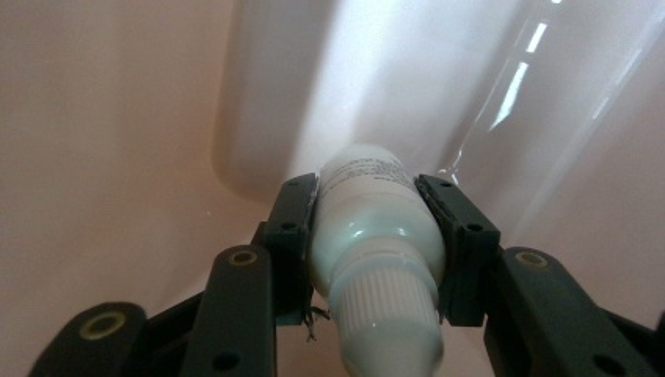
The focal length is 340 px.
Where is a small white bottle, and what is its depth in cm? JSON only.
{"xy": [377, 258], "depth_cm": 6.8}
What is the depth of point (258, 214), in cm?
15.9
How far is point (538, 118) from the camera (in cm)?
13.2
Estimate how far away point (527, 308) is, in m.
0.057
